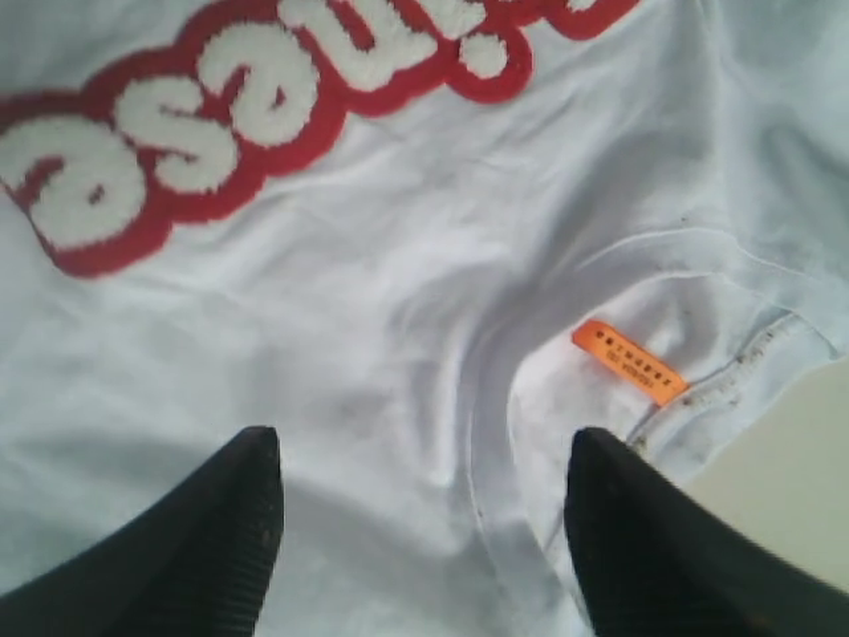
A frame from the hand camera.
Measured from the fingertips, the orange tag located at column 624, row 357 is 14.6 cm away.
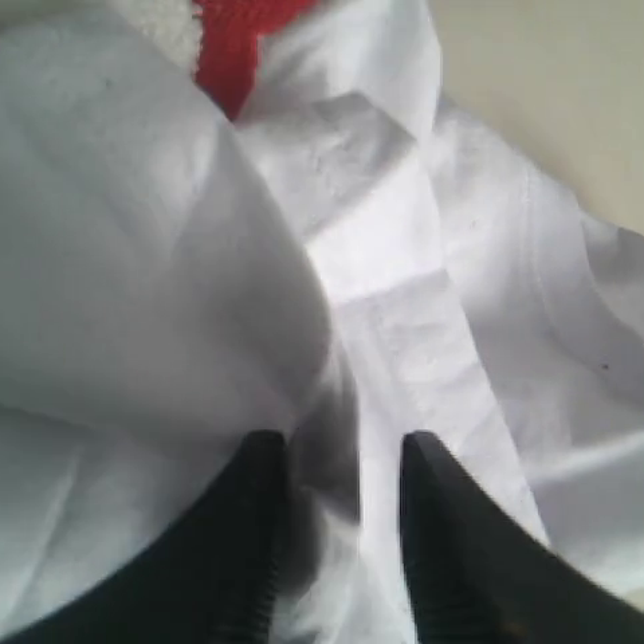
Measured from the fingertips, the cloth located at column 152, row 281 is 5.3 cm away.
